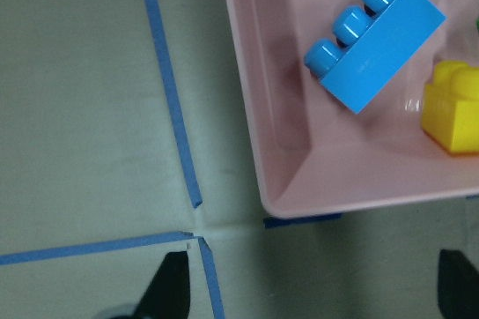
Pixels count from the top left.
<question>Gripper needs to face the yellow block. What's the shift across and up/down (cm)? Use signs: + is right and up.</question>
<answer>(10.8, 3.8)</answer>
<question>Along the direction of approach, how far does the yellow block lie ahead of the tips (cm)?</question>
<answer>12.7</answer>
